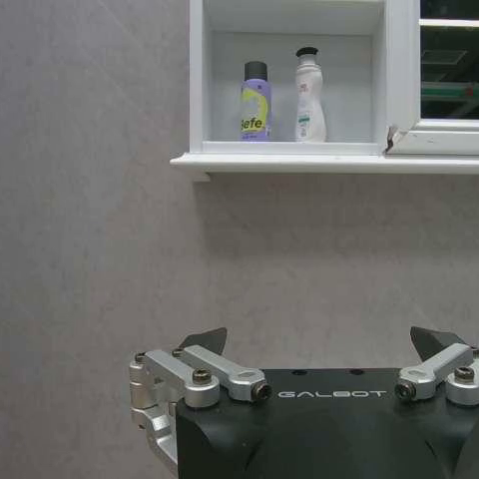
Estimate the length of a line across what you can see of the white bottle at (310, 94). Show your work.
True span: about 14.0 cm
Edge pixels: (310, 47), (310, 142)
Span in the image = 142 - 47 = 95 px
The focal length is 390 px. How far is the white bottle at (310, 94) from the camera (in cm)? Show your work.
Depth = focal length * true span / span in the image = 390 * 14.0 / 95 = 57.5 cm
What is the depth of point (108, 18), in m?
0.643
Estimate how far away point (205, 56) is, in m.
0.575
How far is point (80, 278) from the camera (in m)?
0.643
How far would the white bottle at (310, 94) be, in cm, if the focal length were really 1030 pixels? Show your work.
Depth = focal length * true span / span in the image = 1030 * 14.0 / 95 = 151.8 cm
